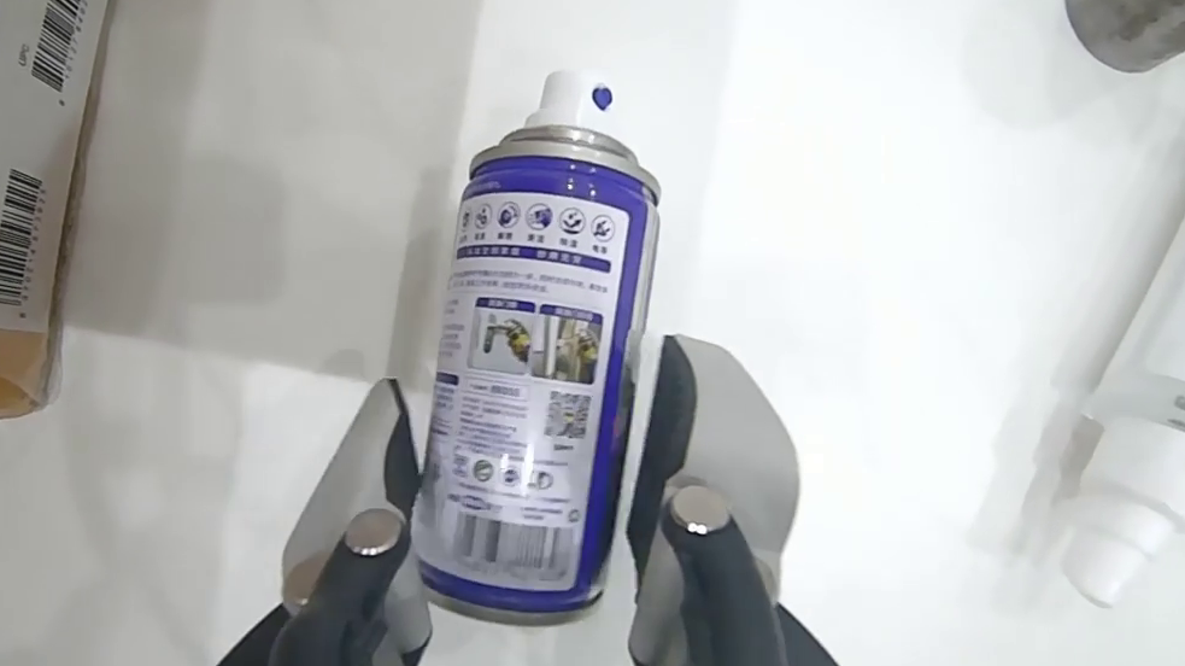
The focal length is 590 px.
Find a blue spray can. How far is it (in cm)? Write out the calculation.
Pixel: (543, 348)
Edge pixels: (441, 334), (636, 363)
Size in the image = sqrt((636 - 441)**2 + (363 - 334)**2) = 197 px
Physical size ~ 3.8 cm
Depth = focal length * physical size / size in the image = 590 * 3.8 / 197 = 11.4 cm
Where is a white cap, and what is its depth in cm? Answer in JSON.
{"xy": [1149, 483], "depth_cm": 12.9}
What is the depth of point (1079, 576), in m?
0.139
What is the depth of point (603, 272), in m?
0.106
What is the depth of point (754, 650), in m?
0.068
